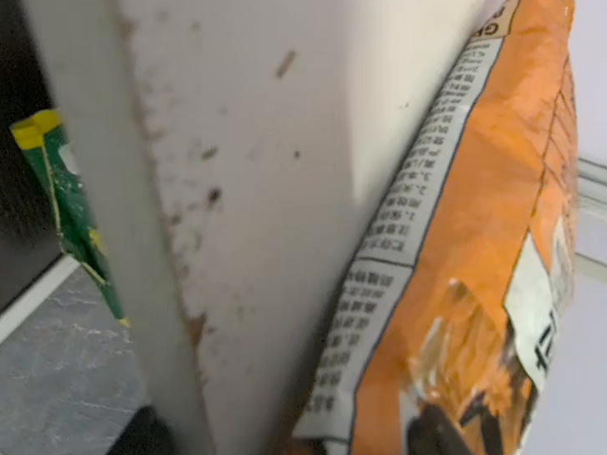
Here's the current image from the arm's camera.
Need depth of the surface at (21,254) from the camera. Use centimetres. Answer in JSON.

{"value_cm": 26.1}

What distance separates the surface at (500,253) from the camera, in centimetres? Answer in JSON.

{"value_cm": 11.7}

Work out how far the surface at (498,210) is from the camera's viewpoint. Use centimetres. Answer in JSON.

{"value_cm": 12.3}

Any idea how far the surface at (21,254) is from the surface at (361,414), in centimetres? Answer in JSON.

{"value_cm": 22.0}

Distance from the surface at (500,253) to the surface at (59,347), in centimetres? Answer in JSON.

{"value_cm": 28.1}

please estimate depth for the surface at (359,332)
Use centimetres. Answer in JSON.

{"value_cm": 10.3}

